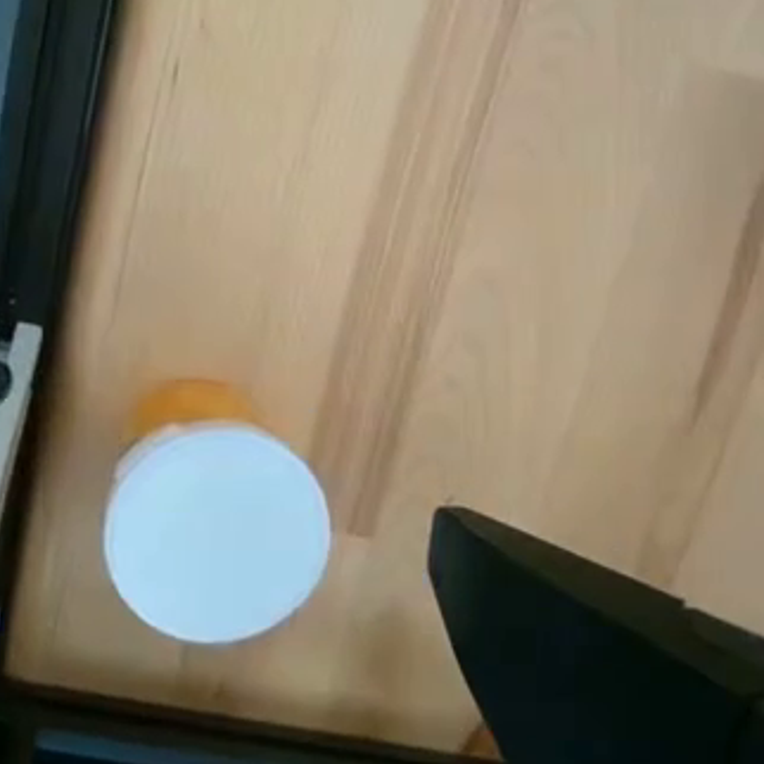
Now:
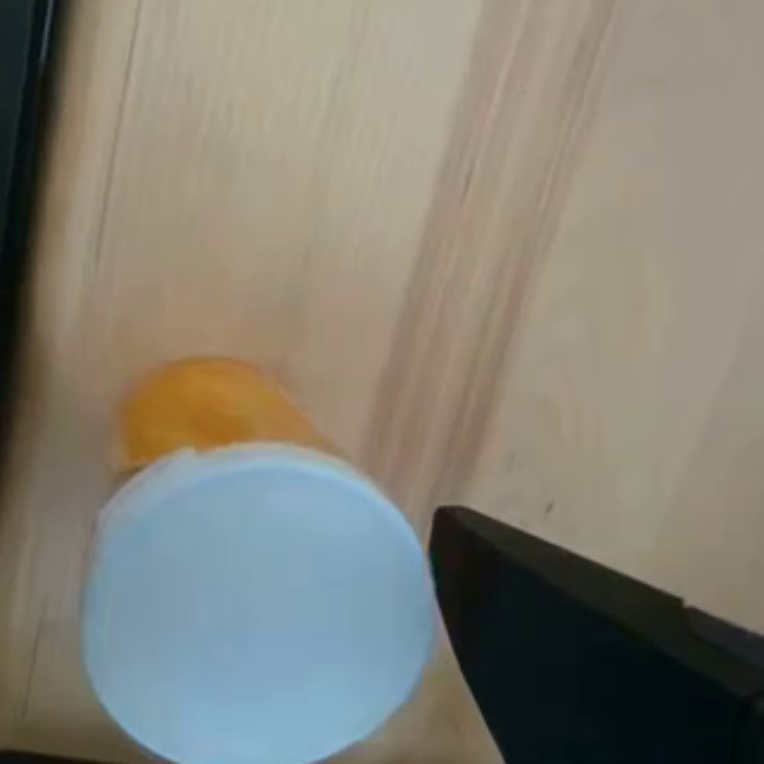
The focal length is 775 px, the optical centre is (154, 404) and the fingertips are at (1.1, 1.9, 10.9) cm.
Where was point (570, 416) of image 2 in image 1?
[464, 423]
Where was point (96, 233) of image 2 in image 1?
[116, 287]
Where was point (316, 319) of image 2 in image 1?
[271, 350]
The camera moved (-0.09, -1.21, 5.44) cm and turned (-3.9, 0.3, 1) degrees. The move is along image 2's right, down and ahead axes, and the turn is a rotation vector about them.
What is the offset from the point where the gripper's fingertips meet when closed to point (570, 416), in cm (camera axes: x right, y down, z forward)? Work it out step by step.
Same point in image 1: (464, 423)
Lens distortion: small
Corrected for the turn = (464, 423) rotated by (3.9, -0.3, -1) degrees = (459, 365)
Shift in x = 459 - 570 = -111 px
Pixels from centre = 459 - 154 = 305 px
Depth = (focal length * move right - pixels from centre * move ahead) / shift = (775 * (-0.09) - 305 * 5.44) / (-111) = (-69.75 - 1659.2) / (-111) = -1728.95 / (-111) = 15.6 cm
Right of the camera = (x - centre x) * depth / focal length = (570 - 154) * 15.6 / 775 = 8.4 cm
Down from the camera = (y - centre y) * depth / focal length = (416 - 404) * 15.6 / 775 = 0.2 cm
Offset = (right, down, depth) - fingertips = (8.4, 0.2, 15.6) - (1.1, 1.9, 10.9) = (7.3, -1.7, 4.7) cm
Is that point where the fingertips would close? no
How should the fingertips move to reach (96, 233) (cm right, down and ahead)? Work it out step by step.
Same point in image 1: (116, 287)
Lens distortion: small
Corrected for the turn = (116, 287) rotated by (3.9, -0.3, -1) degrees = (109, 233)
Shift in x = 109 - 96 = 13 px
Pixels from centre = 109 - 154 = -45 px
Depth = (focal length * move right - pixels from centre * move ahead) / shift = (775 * (-0.09) - (-45) * 5.44) / 13 = (-69.75 - (-244.8)) / 13 = 175.05 / 13 = 13.5 cm
Right of the camera = (x - centre x) * depth / focal length = (96 - 154) * 13.5 / 775 = -1.0 cm
Down from the camera = (y - centre y) * depth / focal length = (233 - 404) * 13.5 / 775 = -3.0 cm
Offset = (right, down, depth) - fingertips = (-1.0, -3.0, 13.5) - (1.1, 1.9, 10.9) = (-2.1, -4.9, 2.6) cm
Is that point where the fingertips would close? no
